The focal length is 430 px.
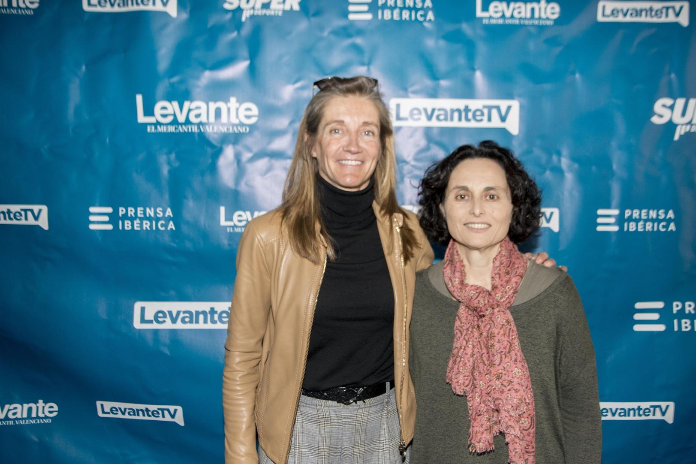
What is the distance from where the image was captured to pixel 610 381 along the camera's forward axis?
6.60 ft

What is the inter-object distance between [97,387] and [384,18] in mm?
2196

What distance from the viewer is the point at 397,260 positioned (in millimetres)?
1383

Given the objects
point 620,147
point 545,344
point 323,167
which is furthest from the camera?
point 620,147

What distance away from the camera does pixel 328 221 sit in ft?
4.59

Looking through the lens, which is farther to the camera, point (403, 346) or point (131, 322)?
point (131, 322)

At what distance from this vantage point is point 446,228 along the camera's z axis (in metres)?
1.42

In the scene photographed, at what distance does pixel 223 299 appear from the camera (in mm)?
2116

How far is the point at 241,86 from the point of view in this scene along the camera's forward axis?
6.69 ft

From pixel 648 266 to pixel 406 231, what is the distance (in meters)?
1.33

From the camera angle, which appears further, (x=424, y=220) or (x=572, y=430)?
(x=424, y=220)

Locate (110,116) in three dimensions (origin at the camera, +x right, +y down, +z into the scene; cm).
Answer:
(-109, -53, 210)

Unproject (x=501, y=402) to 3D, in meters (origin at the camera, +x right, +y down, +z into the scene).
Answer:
(0.42, 0.46, 1.15)

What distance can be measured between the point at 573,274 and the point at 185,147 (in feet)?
6.33

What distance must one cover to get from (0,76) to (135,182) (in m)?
0.78

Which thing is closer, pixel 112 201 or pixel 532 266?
pixel 532 266

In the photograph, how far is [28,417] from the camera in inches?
86.4

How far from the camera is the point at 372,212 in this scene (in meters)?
1.45

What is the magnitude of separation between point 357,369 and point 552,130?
1427 mm

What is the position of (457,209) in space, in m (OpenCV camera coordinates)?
(0.33, -0.07, 1.26)

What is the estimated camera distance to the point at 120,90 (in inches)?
82.0

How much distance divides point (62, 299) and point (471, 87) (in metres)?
2.16

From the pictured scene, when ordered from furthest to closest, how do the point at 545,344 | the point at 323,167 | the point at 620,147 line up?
the point at 620,147
the point at 323,167
the point at 545,344
